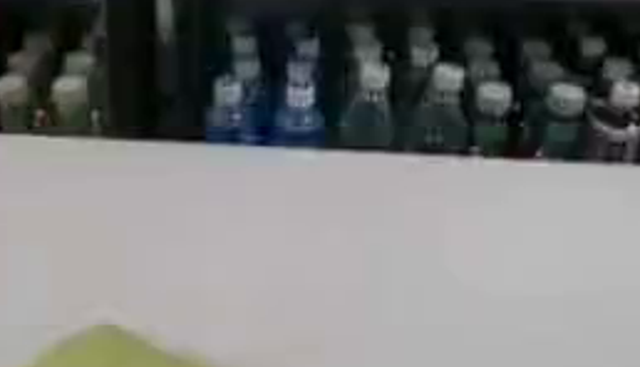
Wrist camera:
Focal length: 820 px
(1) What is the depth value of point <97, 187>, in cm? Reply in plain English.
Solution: In this image, the depth of point <97, 187> is roughly 35.9 cm.
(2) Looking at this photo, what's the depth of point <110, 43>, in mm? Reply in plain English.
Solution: Point <110, 43> lies at roughly 788 mm from the camera.
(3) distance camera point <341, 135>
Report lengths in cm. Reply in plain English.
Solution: The camera is separated from point <341, 135> by 94.9 cm.
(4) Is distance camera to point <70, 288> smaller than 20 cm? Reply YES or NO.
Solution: NO
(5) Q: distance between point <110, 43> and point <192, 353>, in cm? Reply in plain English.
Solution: The Euclidean distance from point <110, 43> to point <192, 353> measures 57.1 cm.
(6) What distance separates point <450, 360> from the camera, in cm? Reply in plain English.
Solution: From where the picture was taken, point <450, 360> is about 28.3 cm away.
